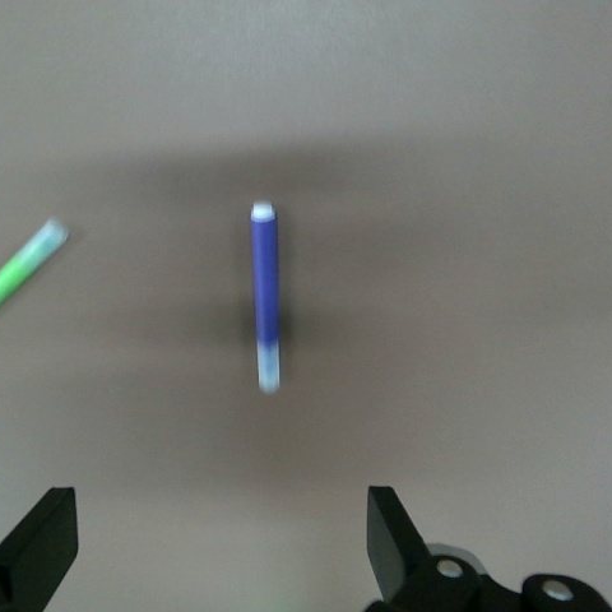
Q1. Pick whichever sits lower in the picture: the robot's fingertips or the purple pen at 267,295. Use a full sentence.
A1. In the picture, the robot's fingertips appear lower than the purple pen at 267,295.

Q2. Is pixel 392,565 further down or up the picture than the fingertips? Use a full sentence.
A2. In the picture, pixel 392,565 appears further down.

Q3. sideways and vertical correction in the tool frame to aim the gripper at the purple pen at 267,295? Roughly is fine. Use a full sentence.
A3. Aligning the claw with the purple pen at 267,295 in the gripper's own frame takes 2 cm to the right and 6 cm up.

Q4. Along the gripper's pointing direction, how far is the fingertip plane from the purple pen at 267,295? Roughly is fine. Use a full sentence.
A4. The axial distance from the jaws to the purple pen at 267,295 is 17 cm.

